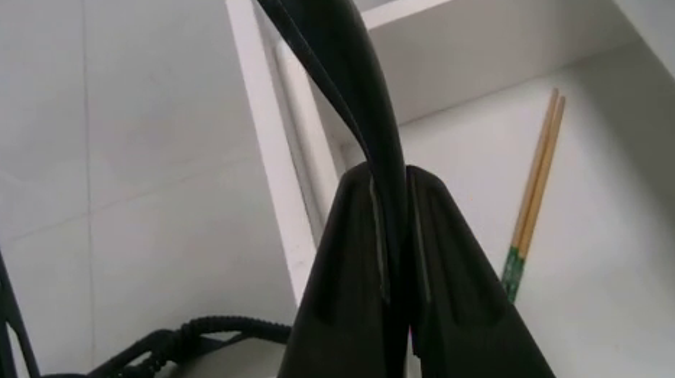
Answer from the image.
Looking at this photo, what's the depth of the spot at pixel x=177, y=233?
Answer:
946 mm
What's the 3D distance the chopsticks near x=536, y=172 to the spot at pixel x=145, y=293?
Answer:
767 mm
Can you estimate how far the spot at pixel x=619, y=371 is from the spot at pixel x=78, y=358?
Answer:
910 mm
